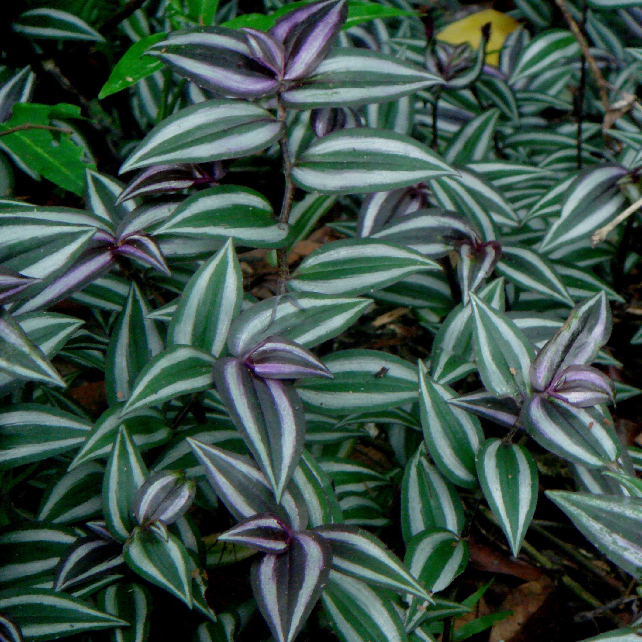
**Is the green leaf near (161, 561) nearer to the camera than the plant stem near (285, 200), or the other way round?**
green leaf

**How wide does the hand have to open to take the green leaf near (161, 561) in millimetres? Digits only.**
17

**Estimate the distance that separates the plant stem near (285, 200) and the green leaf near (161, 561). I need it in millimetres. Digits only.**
144

